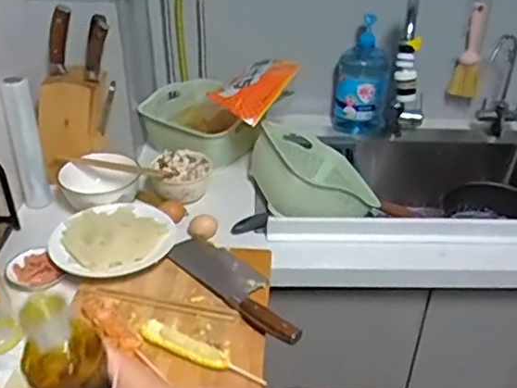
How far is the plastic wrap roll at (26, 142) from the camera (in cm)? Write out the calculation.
Opposite edges: (12, 76), (39, 209)
Actual span ≈ 24.3 cm
Apparent span = √((39 - 12)² + (209 - 76)²) = 136 px
Focal length ≈ 600 px
Distance = focal length · actual span / apparent span = 600 · 24.3 / 136 = 107.2 cm
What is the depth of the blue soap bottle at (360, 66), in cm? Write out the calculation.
Opposite edges: (368, 13), (354, 135)
Actual span ≈ 28.1 cm
Apparent span = √((368 - 354)² + (135 - 13)²) = 123 px
Distance = focal length · actual span / apparent span = 600 · 28.1 / 123 = 137.1 cm
